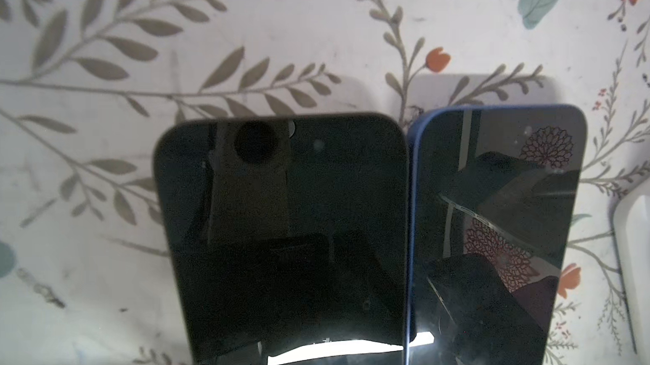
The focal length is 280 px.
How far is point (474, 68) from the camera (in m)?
0.096
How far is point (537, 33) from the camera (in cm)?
10.0
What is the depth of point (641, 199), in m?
0.122
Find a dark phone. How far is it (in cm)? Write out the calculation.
Position in the image: (283, 196)
Edge pixels: (180, 296), (406, 296)
Apparent size = 406 - 180 = 226 px
Real size ~ 7.2 cm
Depth = focal length * real size / apparent size = 280 * 7.2 / 226 = 8.9 cm
